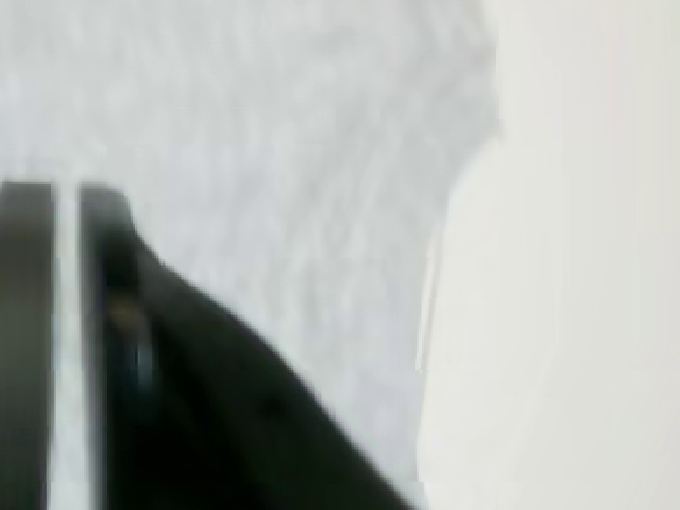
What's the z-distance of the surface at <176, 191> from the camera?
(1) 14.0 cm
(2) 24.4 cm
2
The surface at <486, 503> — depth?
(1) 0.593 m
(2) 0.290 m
2
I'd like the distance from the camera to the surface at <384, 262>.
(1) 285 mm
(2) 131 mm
1
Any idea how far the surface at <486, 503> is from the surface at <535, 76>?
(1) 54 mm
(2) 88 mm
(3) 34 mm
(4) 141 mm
4
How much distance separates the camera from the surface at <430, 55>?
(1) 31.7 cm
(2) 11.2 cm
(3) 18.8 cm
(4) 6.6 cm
1
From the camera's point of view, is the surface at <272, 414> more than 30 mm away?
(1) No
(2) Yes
2
